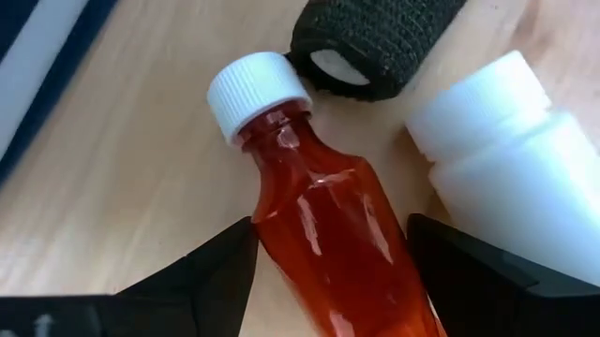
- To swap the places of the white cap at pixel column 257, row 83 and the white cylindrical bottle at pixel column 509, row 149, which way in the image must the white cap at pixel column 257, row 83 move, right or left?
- Right
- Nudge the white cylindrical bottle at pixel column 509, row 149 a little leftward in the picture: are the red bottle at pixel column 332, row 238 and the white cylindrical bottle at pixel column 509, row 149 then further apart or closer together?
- Closer together
